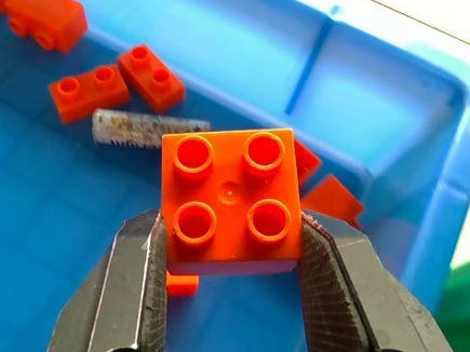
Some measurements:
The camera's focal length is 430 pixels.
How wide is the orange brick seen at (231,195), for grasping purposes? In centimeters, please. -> 3.1cm.
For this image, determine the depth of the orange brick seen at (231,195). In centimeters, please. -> 9.9cm.
